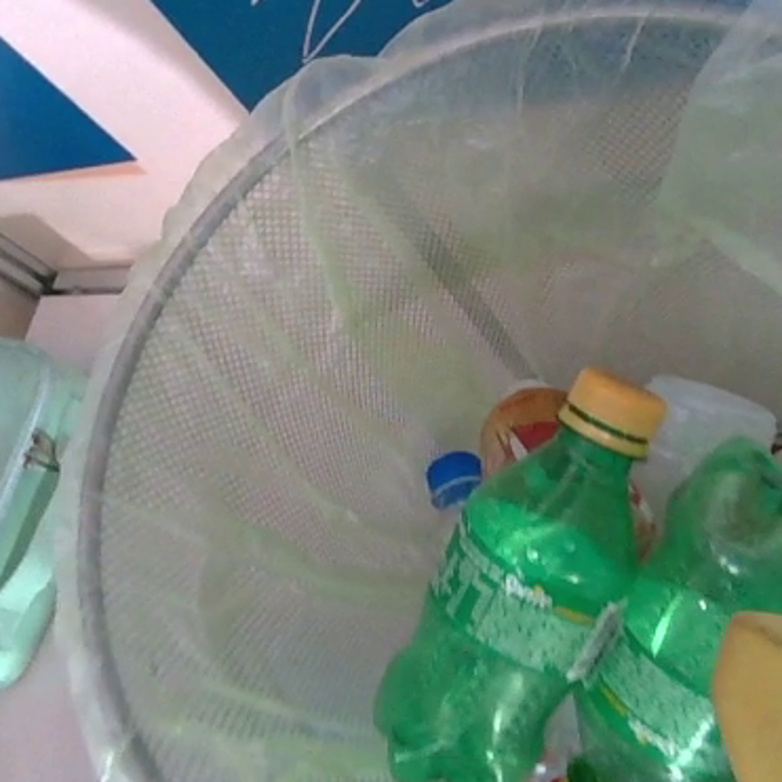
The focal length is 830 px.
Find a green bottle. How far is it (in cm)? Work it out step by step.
Position in the image: (538, 563)
Endpoints: (436, 781), (625, 385)
Apparent size = √((625 − 436)² + (781 − 385)²) = 439 px
Actual size ≈ 15.2 cm
Distance from the camera = focal length × actual size ÷ apparent size = 830 × 15.2 ÷ 439 = 28.7 cm
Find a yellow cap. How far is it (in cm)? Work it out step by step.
Position in the image: (608, 407)
Endpoints: (569, 392), (653, 431)
Apparent size = √((653 − 569)² + (431 − 392)²) = 93 px
Actual size ≈ 2.9 cm
Distance from the camera = focal length × actual size ÷ apparent size = 830 × 2.9 ÷ 93 = 25.9 cm
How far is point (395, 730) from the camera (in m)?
0.29
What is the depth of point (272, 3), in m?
0.42
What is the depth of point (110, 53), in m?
0.49
